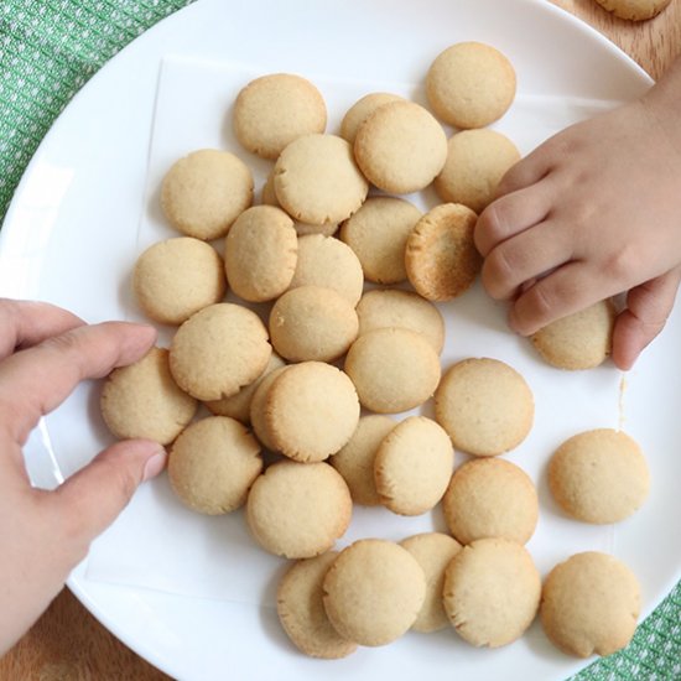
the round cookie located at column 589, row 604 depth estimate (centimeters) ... 42.4
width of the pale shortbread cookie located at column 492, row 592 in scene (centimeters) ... 3.3
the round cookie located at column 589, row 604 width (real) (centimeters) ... 3.3
